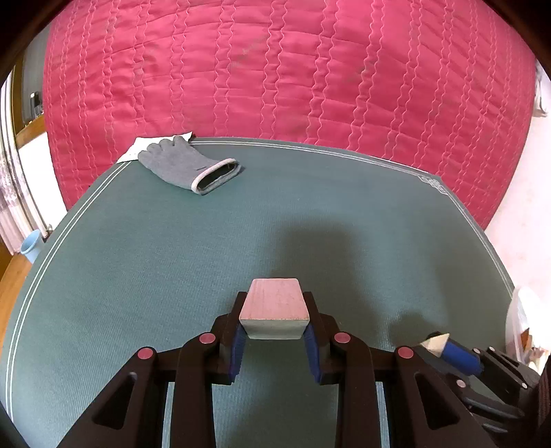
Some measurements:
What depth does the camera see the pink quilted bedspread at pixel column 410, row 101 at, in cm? 34.0
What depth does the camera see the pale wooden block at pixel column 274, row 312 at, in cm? 9.7
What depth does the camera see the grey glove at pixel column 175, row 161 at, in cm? 28.2
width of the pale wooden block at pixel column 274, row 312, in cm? 3.2
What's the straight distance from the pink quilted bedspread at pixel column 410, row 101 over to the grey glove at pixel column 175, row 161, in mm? 512
